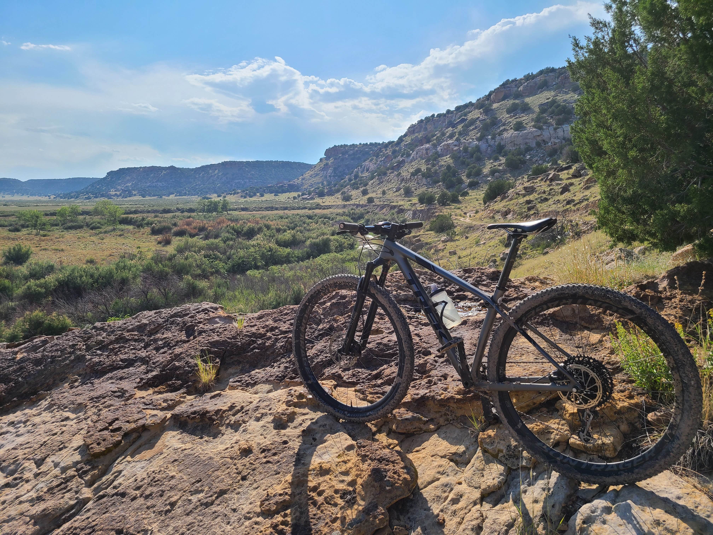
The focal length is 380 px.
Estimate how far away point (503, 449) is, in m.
2.37
